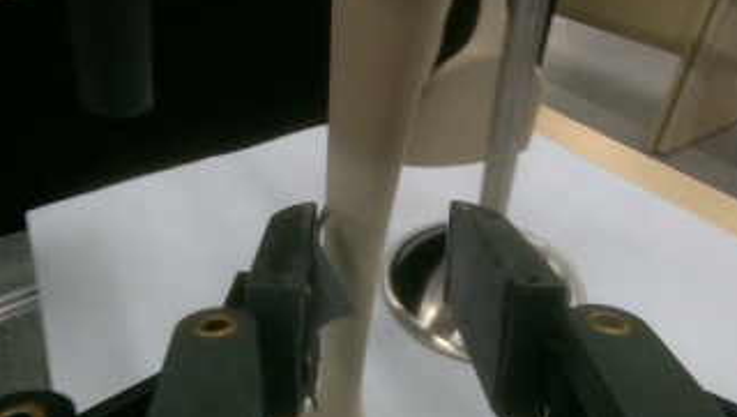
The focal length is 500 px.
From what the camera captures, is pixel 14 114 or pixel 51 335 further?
pixel 14 114

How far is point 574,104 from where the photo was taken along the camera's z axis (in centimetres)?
202.8

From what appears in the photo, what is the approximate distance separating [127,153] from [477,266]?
94.3 centimetres

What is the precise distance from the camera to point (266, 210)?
439mm

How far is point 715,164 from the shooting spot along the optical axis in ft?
5.80

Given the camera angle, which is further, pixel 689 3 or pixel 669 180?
pixel 689 3

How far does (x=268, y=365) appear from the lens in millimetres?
76

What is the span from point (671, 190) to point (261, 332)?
53.5 cm

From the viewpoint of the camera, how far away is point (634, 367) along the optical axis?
0.06 metres

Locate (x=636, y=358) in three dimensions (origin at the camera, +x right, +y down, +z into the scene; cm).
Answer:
(3.4, 1.9, 6.6)

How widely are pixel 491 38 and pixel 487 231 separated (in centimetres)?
22.1

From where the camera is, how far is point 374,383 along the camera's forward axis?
1.018 ft

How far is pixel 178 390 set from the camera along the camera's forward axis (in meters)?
0.06

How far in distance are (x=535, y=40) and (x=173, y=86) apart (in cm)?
77.3

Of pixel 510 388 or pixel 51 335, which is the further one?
pixel 51 335

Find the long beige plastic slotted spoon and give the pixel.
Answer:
[374,127]

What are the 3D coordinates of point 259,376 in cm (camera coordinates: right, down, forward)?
(-1.4, 2.1, 6.2)

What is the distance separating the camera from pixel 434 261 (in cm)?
38.3
